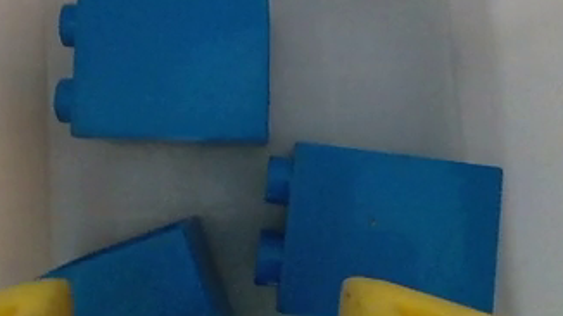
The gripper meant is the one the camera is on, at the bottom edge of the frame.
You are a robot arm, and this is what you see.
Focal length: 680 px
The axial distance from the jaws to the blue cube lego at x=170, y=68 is 0.050m.
